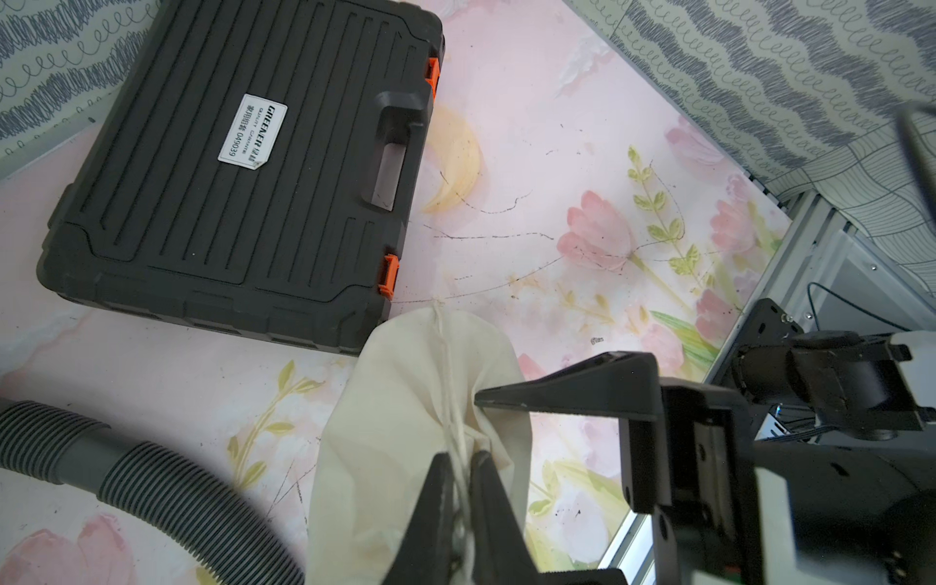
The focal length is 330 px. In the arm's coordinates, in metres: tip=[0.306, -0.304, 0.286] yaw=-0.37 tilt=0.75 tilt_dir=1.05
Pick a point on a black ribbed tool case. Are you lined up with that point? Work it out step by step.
Black ribbed tool case: pixel (190, 236)
Spot straight below the gripper: (429, 407)
Gap right in the picture: about -0.206 m
Gap up in the picture: about 0.137 m
Picture right, in the arm's axes = (cos(yaw), sin(yaw)) = (cos(-0.37), sin(-0.37)) = (0.932, -0.362)
Picture up, in the arm's axes = (-sin(yaw), cos(yaw)) = (0.362, 0.932)
Move = gap right * picture right + gap up * picture up = -0.206 * (0.932, -0.362) + 0.137 * (0.362, 0.932) = (-0.142, 0.202) m
New position = tip + move = (0.306, -0.304) + (-0.142, 0.202) = (0.164, -0.102) m
Distance to move = sqrt((-0.142)^2 + 0.202^2) = 0.247 m
Lined up (within 0.02 m)? 0.247 >= 0.02, so no
